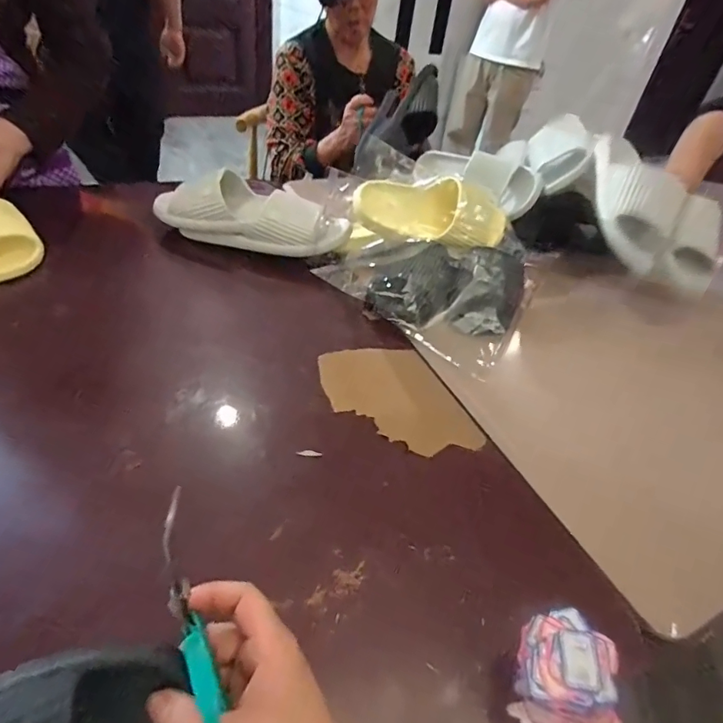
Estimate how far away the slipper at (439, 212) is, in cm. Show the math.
Edge pixels: (351, 205), (509, 223)
Actual size across the line of sight ~ 24.4 cm
Apparent size = sqrt((509 - 351)**2 + (223 - 205)**2) = 159 px
Focal length ~ 470 px
Distance from the camera = focal length * actual size / apparent size = 470 * 24.4 / 159 = 72.1 cm
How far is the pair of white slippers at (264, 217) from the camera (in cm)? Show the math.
Edge pixels: (157, 196), (349, 234)
Actual size across the line of sight ~ 30.6 cm
Apparent size = sqrt((349 - 157)**2 + (234 - 196)**2) = 196 px
Distance from the camera = focal length * actual size / apparent size = 470 * 30.6 / 196 = 73.4 cm
